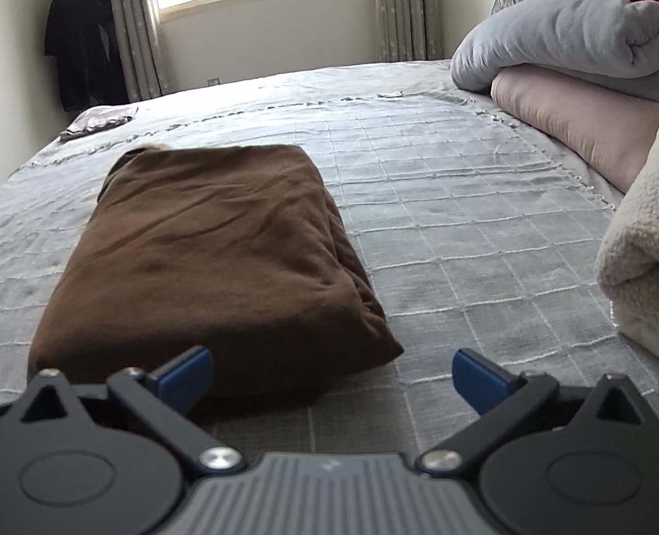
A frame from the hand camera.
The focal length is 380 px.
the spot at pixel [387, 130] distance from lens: 726 millimetres.
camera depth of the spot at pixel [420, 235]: 418 millimetres.
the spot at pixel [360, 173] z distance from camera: 566 millimetres.
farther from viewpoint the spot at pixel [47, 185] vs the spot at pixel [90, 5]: The spot at pixel [90, 5].
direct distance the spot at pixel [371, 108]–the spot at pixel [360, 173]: 400 millimetres.
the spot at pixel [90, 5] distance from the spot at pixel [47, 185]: 1828 millimetres.
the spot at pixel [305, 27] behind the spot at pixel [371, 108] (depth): 1273 millimetres.
